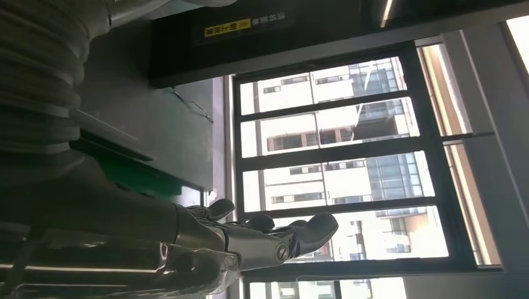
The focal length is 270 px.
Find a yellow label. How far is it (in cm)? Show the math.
Pixel: (243, 24)
Endpoints: (204, 32), (251, 22)
Size in pixels = sqrt((251 - 204)**2 + (32 - 22)**2) = 48 px
Real size ~ 8.5 cm
Depth = focal length * real size / size in pixels = 270 * 8.5 / 48 = 47.8 cm
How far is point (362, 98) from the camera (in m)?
2.662
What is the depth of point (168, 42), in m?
0.498
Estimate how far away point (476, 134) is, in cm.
220.1
